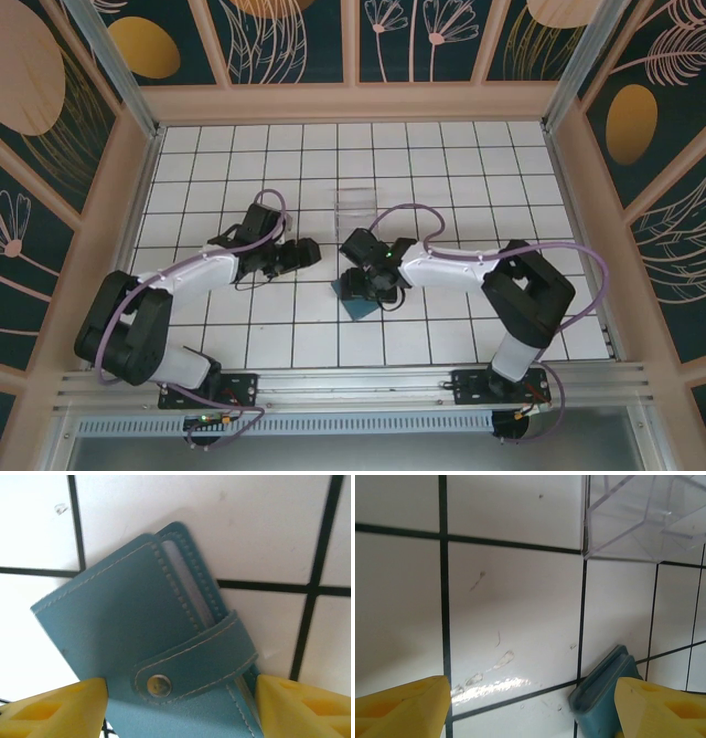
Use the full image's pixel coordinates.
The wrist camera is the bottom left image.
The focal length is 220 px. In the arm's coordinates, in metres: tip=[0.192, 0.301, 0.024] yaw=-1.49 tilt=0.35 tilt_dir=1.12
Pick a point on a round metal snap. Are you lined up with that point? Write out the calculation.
Round metal snap: pixel (159, 684)
Where the gripper would land: (180, 688)
Gap right in the picture ≈ -0.005 m
Gap up in the picture ≈ 0.008 m
Picture right, in the arm's axes = (cos(yaw), sin(yaw)) = (cos(-1.49), sin(-1.49)) = (0.081, -0.997)
Picture up, in the arm's axes = (-sin(yaw), cos(yaw)) = (0.997, 0.081)
Move = gap right × picture right + gap up × picture up = -0.005 × (0.081, -0.997) + 0.008 × (0.997, 0.081) = (0.008, 0.006) m
Goal = tip + move = (0.192, 0.301) + (0.008, 0.006) = (0.200, 0.307) m
Distance to move = √(0.008² + 0.006²) = 0.010 m
Lined up (within 0.02 m)? 0.010 < 0.02, so yes
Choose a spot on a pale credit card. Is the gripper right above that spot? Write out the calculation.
Pale credit card: pixel (189, 582)
Where the gripper would land: (180, 688)
Gap right in the picture ≈ 0.004 m
Gap up in the picture ≈ 0.046 m
Picture right, in the arm's axes = (cos(yaw), sin(yaw)) = (cos(-1.49), sin(-1.49)) = (0.081, -0.997)
Picture up, in the arm's axes = (-sin(yaw), cos(yaw)) = (0.997, 0.081)
Move = gap right × picture right + gap up × picture up = 0.004 × (0.081, -0.997) + 0.046 × (0.997, 0.081) = (0.046, 0.000) m
Goal = tip + move = (0.192, 0.301) + (0.046, 0.000) = (0.238, 0.301) m
Distance to move = √(0.046² + 0.000²) = 0.046 m
Lined up (within 0.02 m)? 0.046 ≥ 0.02, so no
